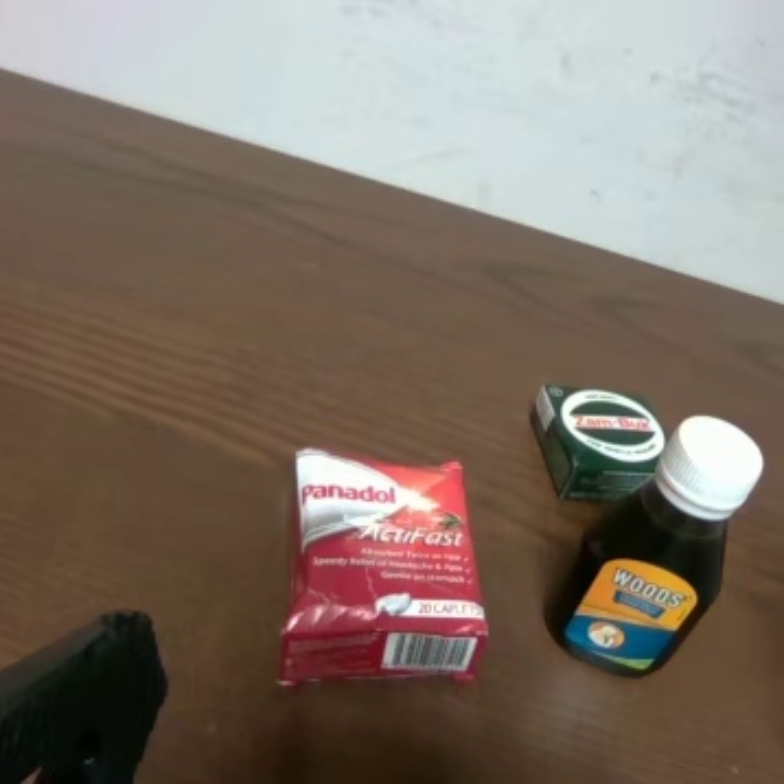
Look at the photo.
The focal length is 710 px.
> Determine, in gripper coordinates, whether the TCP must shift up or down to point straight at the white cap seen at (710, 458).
In the gripper frame, the vertical direction toward the white cap seen at (710, 458) is down.
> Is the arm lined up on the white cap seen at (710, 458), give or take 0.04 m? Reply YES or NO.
NO
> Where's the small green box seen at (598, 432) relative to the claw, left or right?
Easy: right.
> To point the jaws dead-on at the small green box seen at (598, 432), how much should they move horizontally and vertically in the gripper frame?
Move the gripper 0.060 m right and 0.104 m down.
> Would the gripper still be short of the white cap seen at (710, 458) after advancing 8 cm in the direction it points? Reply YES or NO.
YES
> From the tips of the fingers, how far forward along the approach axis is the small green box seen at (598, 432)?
Estimated 0.243 m.
